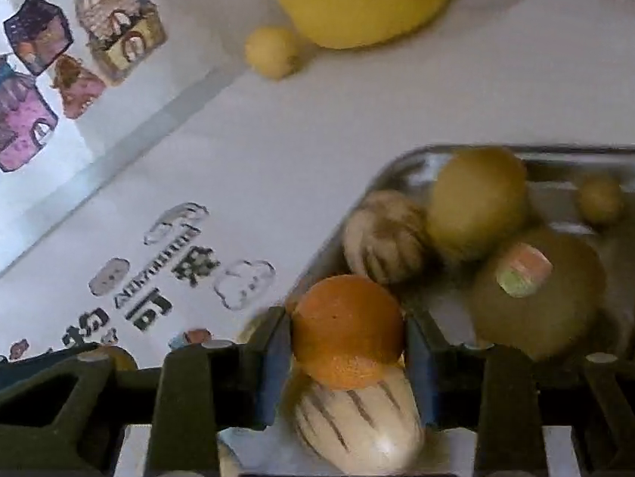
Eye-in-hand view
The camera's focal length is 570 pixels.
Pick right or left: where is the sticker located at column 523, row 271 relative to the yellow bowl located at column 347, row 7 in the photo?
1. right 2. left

1.

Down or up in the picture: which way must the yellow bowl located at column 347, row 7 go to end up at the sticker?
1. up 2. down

2.

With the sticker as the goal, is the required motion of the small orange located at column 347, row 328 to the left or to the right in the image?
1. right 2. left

1.

